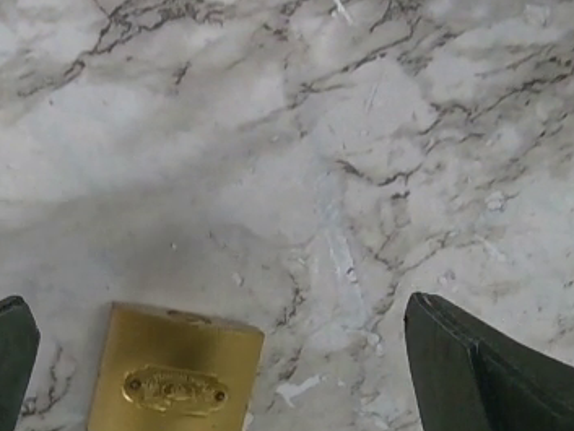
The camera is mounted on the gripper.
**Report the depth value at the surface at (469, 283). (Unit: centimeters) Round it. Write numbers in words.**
twenty-three centimetres

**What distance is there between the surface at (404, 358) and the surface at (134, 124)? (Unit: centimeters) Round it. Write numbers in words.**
twelve centimetres

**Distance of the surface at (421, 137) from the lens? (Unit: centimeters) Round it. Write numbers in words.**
twenty-two centimetres

